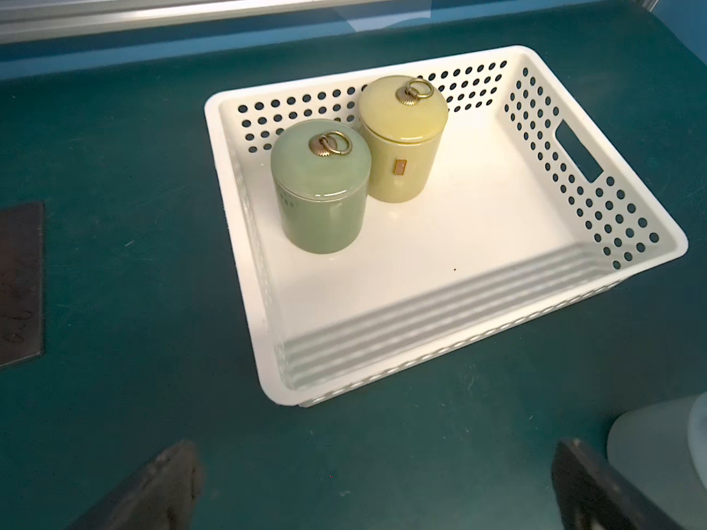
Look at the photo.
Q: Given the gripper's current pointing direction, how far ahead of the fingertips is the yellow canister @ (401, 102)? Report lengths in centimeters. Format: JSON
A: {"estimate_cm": 26.8}
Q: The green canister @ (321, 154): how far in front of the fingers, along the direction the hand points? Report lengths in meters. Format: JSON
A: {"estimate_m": 0.215}
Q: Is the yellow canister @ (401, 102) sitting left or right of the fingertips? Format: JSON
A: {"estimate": "right"}
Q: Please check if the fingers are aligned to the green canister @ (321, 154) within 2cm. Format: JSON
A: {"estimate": false}
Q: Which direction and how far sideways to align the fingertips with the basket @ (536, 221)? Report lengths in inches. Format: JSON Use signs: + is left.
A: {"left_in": -6.4}
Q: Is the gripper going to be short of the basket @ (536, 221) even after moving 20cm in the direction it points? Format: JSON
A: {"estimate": true}
